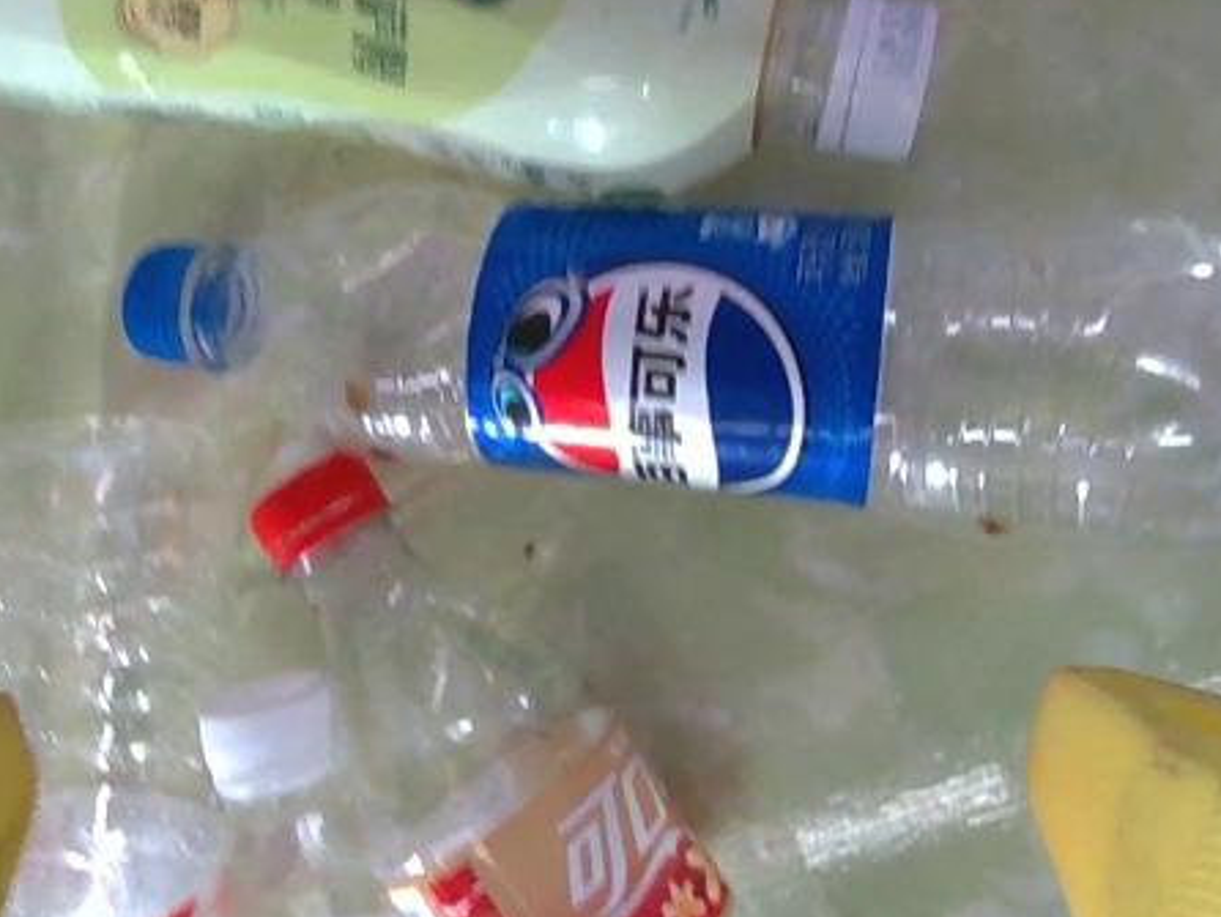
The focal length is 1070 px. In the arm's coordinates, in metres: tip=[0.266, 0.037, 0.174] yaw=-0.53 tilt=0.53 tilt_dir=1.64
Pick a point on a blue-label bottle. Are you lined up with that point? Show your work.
Blue-label bottle: at (721, 357)
Spot straight below the gripper: (714, 504)
Gap right in the picture ~ 0.003 m
Gap up in the picture ~ 0.028 m
Picture right, in the arm's axes = (cos(yaw), sin(yaw)) = (cos(-0.53), sin(-0.53)) = (0.863, -0.506)
Picture up, in the arm's axes = (-sin(yaw), cos(yaw)) = (0.506, 0.863)
Move = gap right * picture right + gap up * picture up = 0.003 * (0.863, -0.506) + 0.028 * (0.506, 0.863) = (0.017, 0.023) m
Goal = tip + move = (0.266, 0.037) + (0.017, 0.023) = (0.283, 0.060) m
Length of the move = sqrt(0.017**2 + 0.023**2) = 0.029 m
Lined up (within 0.02 m)? 0.029 >= 0.02, so no
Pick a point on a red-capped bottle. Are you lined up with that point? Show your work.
Red-capped bottle: at (502, 754)
Spot straight below the gripper: (714, 504)
Gap right in the picture ~ -0.048 m
Gap up in the picture ~ -0.056 m
Picture right, in the arm's axes = (cos(yaw), sin(yaw)) = (cos(-0.53), sin(-0.53)) = (0.863, -0.506)
Picture up, in the arm's axes = (-sin(yaw), cos(yaw)) = (0.506, 0.863)
Move = gap right * picture right + gap up * picture up = -0.048 * (0.863, -0.506) + (-0.056) * (0.506, 0.863) = (-0.070, -0.024) m
Goal = tip + move = (0.266, 0.037) + (-0.070, -0.024) = (0.196, 0.013) m
Length of the move = sqrt((-0.070)**2 + (-0.024)**2) = 0.074 m
Lined up (within 0.02 m)? 0.074 >= 0.02, so no
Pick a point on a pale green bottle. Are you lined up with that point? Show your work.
Pale green bottle: at (365, 15)
Spot straight below the gripper: (714, 504)
Gap right in the picture ~ -0.062 m
Gap up in the picture ~ 0.096 m
Picture right, in the arm's axes = (cos(yaw), sin(yaw)) = (cos(-0.53), sin(-0.53)) = (0.863, -0.506)
Picture up, in the arm's axes = (-sin(yaw), cos(yaw)) = (0.506, 0.863)
Move = gap right * picture right + gap up * picture up = -0.062 * (0.863, -0.506) + 0.096 * (0.506, 0.863) = (-0.005, 0.114) m
Goal = tip + move = (0.266, 0.037) + (-0.005, 0.114) = (0.261, 0.151) m
Length of the move = sqrt((-0.005)**2 + 0.114**2) = 0.114 m
Lined up (within 0.02 m)? 0.114 >= 0.02, so no
